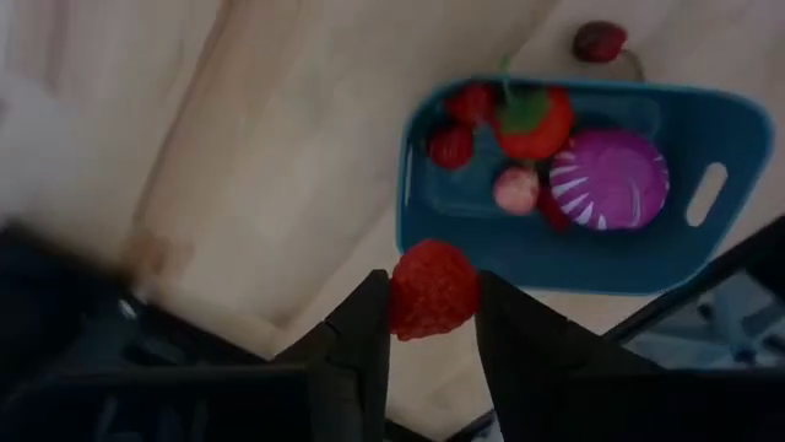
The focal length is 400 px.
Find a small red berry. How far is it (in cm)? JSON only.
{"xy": [601, 37], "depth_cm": 18.5}
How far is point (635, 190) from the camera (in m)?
0.192
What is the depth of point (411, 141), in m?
0.194
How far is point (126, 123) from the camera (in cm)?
24.3
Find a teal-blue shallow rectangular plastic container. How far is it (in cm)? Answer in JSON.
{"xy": [707, 127], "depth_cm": 18.5}
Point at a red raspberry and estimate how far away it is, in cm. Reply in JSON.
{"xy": [434, 296], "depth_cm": 9.9}
